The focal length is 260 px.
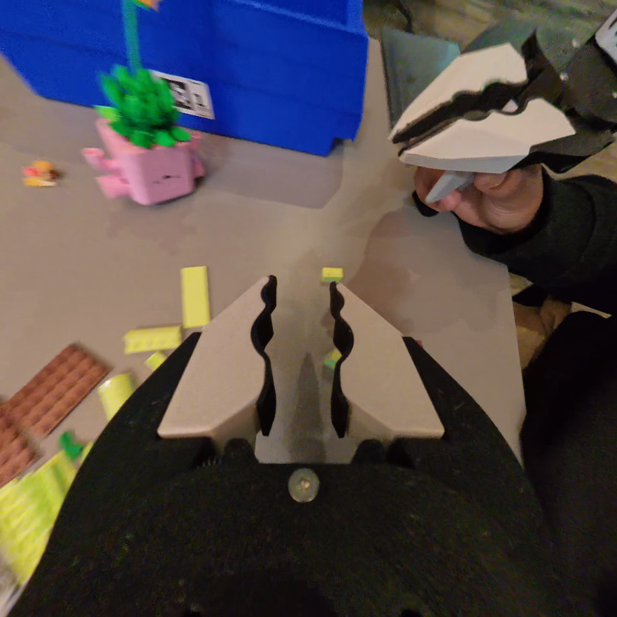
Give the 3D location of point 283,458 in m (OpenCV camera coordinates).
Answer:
(-0.017, 0.100, 0.173)

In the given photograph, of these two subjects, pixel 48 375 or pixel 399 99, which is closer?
pixel 48 375

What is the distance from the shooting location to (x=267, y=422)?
2.87 inches

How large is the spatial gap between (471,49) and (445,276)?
0.156 meters

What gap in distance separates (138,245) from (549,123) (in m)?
0.272

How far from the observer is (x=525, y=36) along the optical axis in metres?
0.150

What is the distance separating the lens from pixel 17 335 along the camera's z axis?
0.558 feet

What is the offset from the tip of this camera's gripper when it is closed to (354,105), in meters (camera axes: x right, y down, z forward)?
(0.037, -0.149, 0.056)

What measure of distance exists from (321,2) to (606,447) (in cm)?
48.3

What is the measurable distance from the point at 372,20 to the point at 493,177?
221.3 centimetres

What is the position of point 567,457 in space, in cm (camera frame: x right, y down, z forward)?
(18.0, 10.3, 18.0)

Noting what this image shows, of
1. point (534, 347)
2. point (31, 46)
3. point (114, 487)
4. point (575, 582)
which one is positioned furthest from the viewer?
point (534, 347)

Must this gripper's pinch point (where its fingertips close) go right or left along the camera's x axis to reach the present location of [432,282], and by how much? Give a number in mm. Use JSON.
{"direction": "right", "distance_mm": 114}

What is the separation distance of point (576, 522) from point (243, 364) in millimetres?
242

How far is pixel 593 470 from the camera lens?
0.557 ft

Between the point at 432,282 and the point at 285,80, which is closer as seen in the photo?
the point at 285,80

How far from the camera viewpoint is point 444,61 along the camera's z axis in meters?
0.337

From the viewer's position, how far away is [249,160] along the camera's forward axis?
0.247m

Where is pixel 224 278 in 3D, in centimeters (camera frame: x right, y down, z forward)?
(-6.7, -2.4, 20.6)

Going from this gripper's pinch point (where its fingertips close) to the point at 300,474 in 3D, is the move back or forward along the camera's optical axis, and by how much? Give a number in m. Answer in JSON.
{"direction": "back", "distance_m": 0.100}

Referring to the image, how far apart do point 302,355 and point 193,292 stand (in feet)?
0.311

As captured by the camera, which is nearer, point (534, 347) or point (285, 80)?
point (285, 80)

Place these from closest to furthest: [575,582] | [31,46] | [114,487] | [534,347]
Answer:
[114,487]
[575,582]
[31,46]
[534,347]

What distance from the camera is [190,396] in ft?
0.235

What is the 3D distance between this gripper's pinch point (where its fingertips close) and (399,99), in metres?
0.289

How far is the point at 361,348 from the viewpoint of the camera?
3.49 inches

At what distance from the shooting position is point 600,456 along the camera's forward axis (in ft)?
0.560
